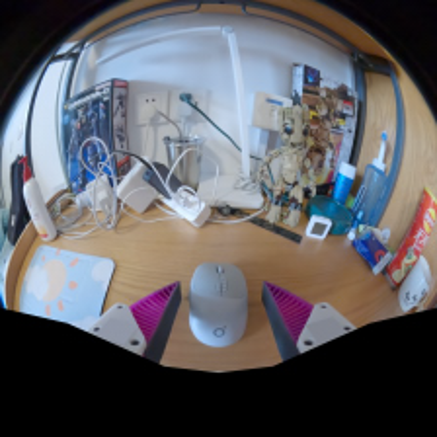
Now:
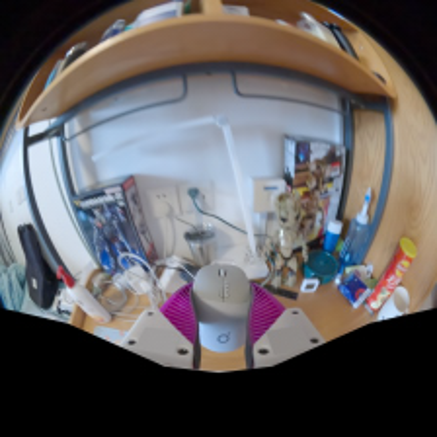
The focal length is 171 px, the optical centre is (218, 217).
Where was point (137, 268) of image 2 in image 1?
[102, 177]
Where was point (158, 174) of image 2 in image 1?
[153, 79]
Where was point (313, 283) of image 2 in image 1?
[323, 224]
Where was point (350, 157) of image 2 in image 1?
[362, 109]
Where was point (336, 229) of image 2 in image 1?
[350, 172]
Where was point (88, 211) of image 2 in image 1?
[73, 112]
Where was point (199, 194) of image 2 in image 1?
[192, 99]
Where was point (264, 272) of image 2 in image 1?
[257, 201]
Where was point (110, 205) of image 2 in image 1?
[94, 102]
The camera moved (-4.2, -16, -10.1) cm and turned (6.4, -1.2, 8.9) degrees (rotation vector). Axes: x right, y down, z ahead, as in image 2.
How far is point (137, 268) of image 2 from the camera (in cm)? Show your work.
Same point in image 1: (102, 177)
Lens distortion: too large to triangulate
Depth ≈ 44.1 cm
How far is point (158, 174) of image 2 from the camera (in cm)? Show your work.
Same point in image 1: (153, 79)
Lens distortion: too large to triangulate
Depth ≈ 42.6 cm
